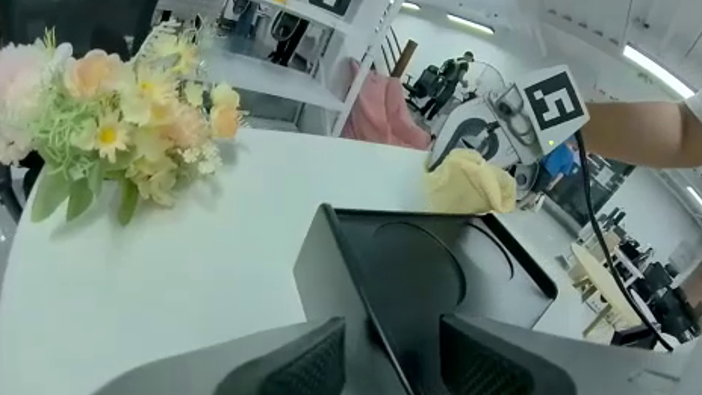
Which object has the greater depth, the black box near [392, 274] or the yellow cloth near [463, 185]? the yellow cloth
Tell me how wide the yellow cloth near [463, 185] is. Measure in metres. ~0.075 m
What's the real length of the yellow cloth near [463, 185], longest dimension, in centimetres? ~10.6 cm
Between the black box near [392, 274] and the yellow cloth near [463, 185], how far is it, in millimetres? ~174 mm
